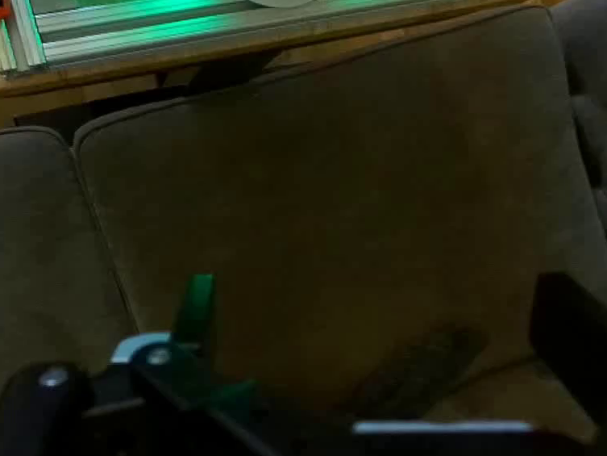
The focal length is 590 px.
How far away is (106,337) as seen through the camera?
0.817 m

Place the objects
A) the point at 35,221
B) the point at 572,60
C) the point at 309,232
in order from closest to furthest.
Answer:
the point at 35,221 < the point at 309,232 < the point at 572,60

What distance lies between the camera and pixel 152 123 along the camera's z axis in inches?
31.20

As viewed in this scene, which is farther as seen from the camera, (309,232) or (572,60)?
(572,60)

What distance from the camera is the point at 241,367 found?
0.863 metres

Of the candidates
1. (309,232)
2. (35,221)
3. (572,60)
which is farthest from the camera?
(572,60)

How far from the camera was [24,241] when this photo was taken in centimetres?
75.7

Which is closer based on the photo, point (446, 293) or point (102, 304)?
point (102, 304)

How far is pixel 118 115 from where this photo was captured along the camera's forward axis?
78.1cm

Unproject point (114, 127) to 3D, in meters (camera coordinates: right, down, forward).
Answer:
(-0.254, -0.134, 0.777)

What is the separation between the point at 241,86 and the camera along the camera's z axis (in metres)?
0.833

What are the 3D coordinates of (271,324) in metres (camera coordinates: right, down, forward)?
(-0.048, 0.143, 0.872)

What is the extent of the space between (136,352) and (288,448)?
45 mm

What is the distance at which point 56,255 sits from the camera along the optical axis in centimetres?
77.6

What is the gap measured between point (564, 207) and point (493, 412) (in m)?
0.352

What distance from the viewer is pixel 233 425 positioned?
0.088 metres

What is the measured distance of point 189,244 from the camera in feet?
2.711

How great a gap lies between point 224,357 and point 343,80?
44.2cm

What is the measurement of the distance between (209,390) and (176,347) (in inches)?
0.82

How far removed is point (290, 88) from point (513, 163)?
1.267 feet

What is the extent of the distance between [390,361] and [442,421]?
14.7 centimetres

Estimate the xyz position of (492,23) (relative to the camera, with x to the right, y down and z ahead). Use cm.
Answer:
(29.6, -32.3, 95.5)
